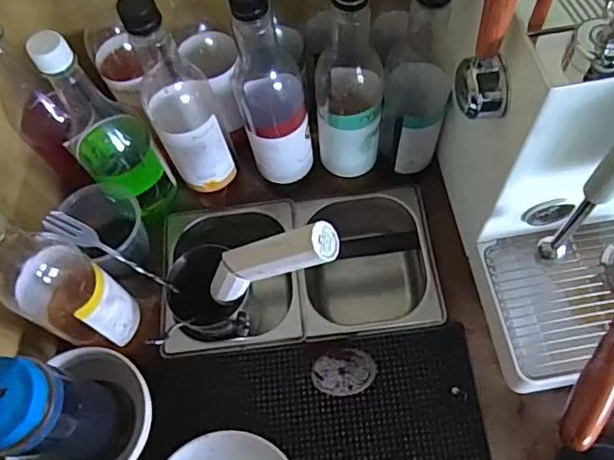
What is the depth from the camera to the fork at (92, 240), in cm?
51.4
